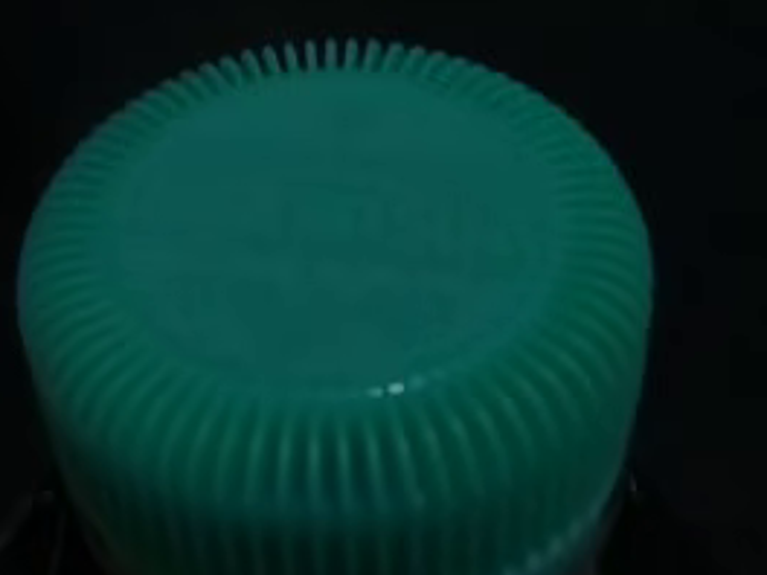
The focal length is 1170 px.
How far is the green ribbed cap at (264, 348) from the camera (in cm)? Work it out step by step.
Physical span: about 3.6 cm
Edges: (27, 348), (643, 348)
Apparent span = 643 - 27 = 616 px
Distance = focal length * physical span / apparent span = 1170 * 3.6 / 616 = 6.8 cm
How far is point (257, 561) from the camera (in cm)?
6.0
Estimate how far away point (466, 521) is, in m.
0.06
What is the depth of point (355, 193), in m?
0.07
